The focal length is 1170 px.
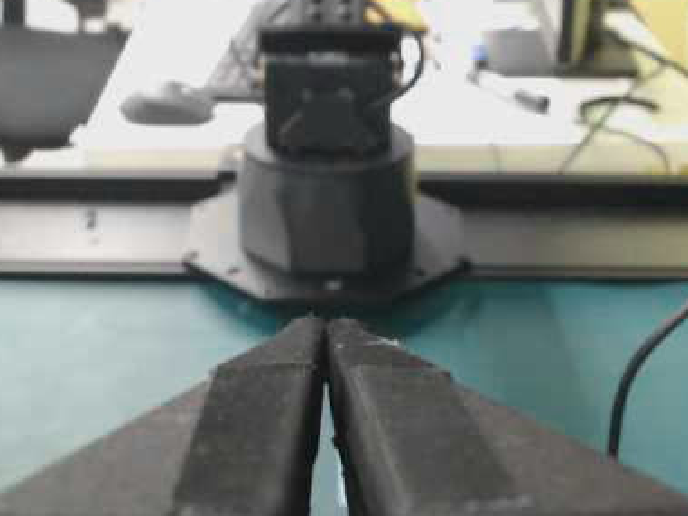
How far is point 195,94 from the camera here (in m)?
1.09

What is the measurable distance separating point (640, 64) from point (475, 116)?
0.888 feet

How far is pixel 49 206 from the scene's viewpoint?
86.2 centimetres

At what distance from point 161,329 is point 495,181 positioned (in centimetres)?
29.9

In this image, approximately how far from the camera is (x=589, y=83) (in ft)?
4.02

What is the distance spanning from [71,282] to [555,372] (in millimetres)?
311

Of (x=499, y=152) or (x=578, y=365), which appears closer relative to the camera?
(x=578, y=365)

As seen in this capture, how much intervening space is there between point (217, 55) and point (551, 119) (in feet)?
1.22

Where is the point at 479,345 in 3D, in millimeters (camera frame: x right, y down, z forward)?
(80, 52, 690)

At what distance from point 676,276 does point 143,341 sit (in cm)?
34.9

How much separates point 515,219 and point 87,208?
12.28 inches

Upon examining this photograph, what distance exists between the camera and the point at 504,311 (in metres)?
0.73

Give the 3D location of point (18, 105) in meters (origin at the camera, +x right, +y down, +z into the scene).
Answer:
(-0.464, -0.217, 1.685)

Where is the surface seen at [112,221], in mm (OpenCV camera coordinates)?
(-166, -26, 843)

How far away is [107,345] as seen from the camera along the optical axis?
0.69 meters

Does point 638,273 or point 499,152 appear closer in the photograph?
point 638,273

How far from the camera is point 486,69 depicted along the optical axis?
49.41 inches

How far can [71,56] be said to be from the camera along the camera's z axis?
1764 millimetres

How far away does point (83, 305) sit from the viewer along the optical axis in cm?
72.6

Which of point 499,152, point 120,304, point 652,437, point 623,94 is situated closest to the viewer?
point 652,437

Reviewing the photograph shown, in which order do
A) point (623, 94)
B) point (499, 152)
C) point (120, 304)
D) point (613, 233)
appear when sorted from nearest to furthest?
point (120, 304)
point (613, 233)
point (499, 152)
point (623, 94)

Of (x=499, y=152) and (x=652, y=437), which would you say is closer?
(x=652, y=437)

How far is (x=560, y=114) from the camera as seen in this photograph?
1.14m
